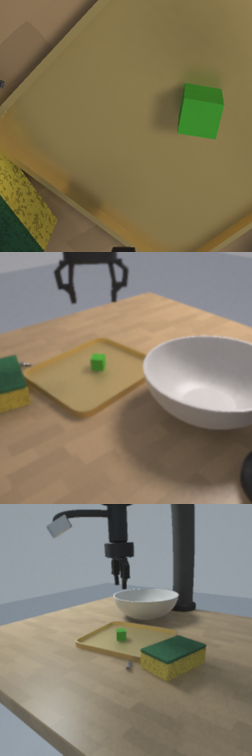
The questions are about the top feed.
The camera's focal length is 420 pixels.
* **the tray at (133, 97) depth (from camera) (millimetres):** 260
* **closest between the cube at (201, 111) and the point at (107, 211):** cube at (201, 111)
* **foreground pick, the point at (143, 2) vs the point at (149, 145):** point at (143, 2)
